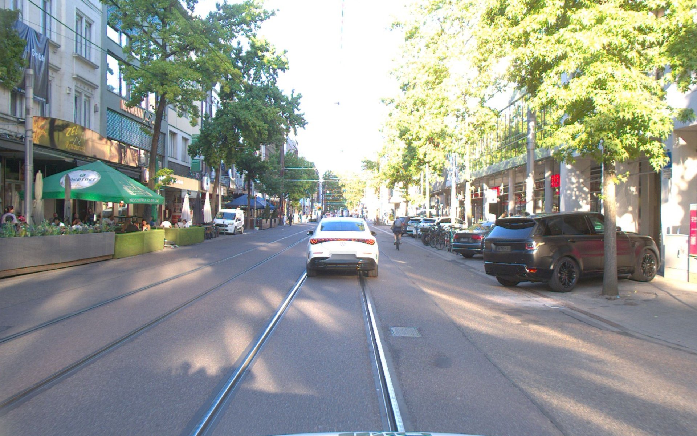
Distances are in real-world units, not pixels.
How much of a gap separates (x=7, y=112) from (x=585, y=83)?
72.3 ft

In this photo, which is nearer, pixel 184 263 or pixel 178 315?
pixel 178 315

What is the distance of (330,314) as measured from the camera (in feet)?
30.1

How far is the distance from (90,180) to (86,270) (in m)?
6.43

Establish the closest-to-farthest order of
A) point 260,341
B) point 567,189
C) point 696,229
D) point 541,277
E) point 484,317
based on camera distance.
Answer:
point 260,341, point 484,317, point 541,277, point 696,229, point 567,189

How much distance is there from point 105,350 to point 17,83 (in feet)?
33.0

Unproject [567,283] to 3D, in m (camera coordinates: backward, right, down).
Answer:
(-13.27, 4.84, 1.48)

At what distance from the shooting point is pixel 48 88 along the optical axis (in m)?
26.5

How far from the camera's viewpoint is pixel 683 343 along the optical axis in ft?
25.8

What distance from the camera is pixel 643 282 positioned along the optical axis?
14.3 metres

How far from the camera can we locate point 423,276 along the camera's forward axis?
15569mm

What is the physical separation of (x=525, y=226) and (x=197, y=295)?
7.32m

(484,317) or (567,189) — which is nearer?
(484,317)

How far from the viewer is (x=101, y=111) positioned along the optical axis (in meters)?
31.9

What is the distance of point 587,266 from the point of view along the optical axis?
1363cm

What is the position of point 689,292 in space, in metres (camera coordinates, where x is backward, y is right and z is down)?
(-12.31, 7.04, 1.56)

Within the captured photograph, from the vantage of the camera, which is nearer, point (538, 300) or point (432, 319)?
point (432, 319)

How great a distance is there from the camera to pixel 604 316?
395 inches

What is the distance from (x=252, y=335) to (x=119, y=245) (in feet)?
49.8

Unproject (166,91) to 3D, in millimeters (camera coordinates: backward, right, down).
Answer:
(-24435, -7840, -4894)

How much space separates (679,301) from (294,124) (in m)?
33.9

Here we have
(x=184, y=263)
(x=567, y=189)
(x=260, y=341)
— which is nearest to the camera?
(x=260, y=341)

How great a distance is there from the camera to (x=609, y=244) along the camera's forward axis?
1265 centimetres
